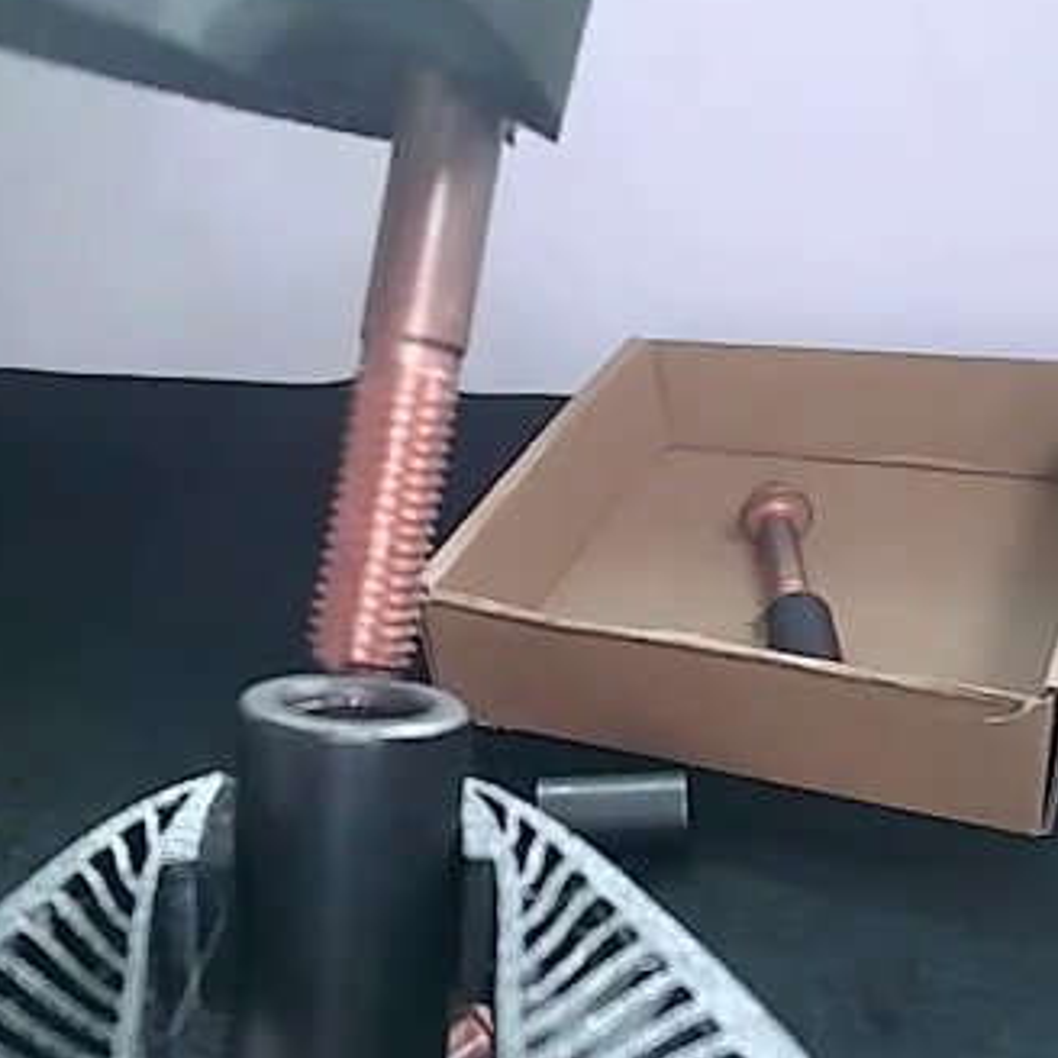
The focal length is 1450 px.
The camera's distance to the copper bolt @ x=408, y=372 comes out to 119mm.
At full length, the copper bolt @ x=408, y=372 measures close to 47mm.
